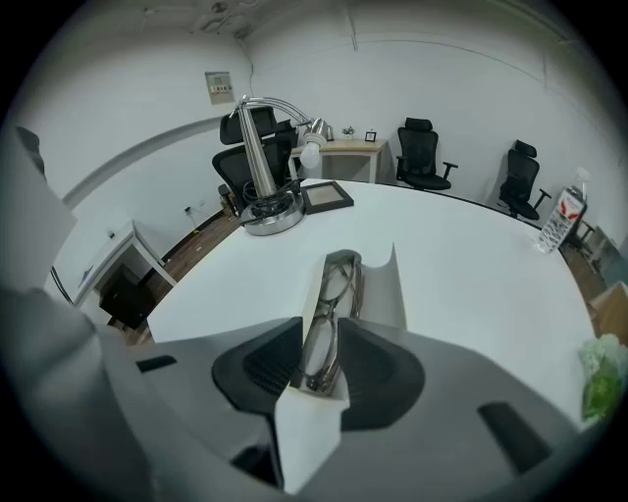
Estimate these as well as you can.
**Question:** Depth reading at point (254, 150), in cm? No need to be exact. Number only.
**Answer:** 23

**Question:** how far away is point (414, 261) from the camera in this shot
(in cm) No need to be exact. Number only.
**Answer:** 20

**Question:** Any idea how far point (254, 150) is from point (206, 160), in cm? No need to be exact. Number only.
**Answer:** 230

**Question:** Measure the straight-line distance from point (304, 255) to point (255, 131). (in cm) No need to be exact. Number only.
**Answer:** 25

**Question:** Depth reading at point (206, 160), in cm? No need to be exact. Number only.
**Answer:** 163

